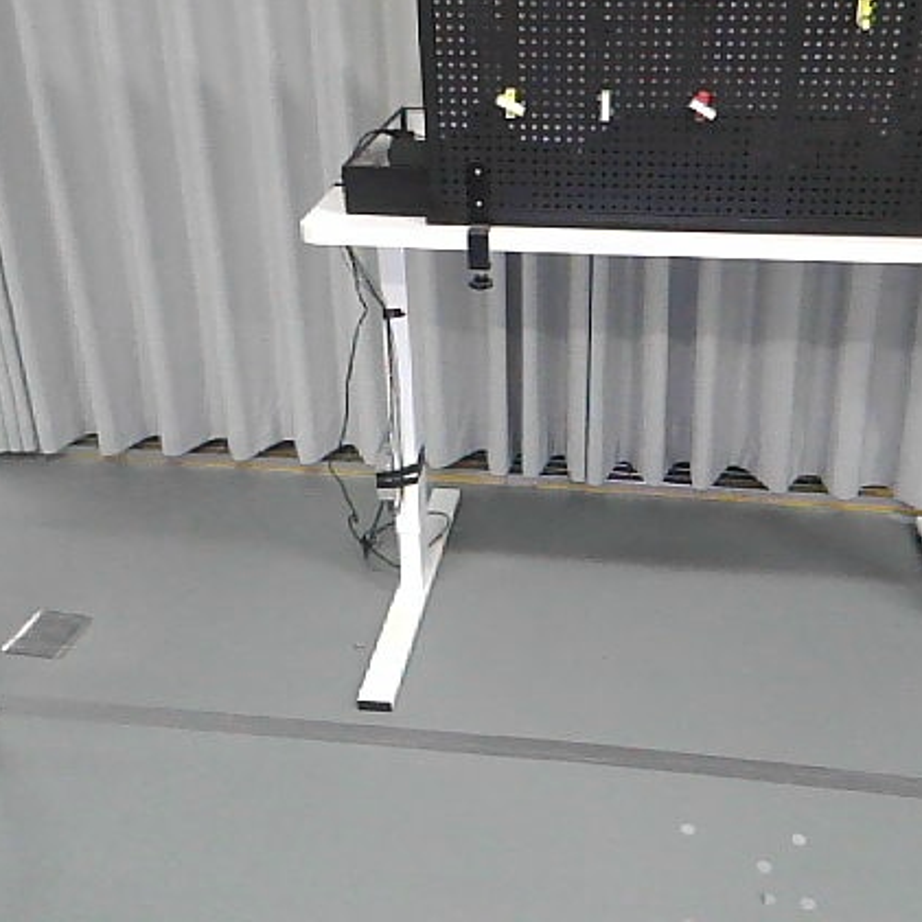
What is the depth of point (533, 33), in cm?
139.2
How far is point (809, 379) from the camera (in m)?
2.309
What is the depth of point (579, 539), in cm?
229.6
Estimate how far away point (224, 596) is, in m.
2.207
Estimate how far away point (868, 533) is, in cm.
232.0
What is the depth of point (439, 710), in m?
1.849
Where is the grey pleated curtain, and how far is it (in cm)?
(139, 90), 222.0 cm
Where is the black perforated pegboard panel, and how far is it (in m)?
(817, 51), 1.376 m
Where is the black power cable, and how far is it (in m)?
(366, 298), 2.280 m
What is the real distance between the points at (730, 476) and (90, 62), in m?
1.638
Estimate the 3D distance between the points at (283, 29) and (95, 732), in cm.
136.0
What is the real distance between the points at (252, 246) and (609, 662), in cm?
117.2
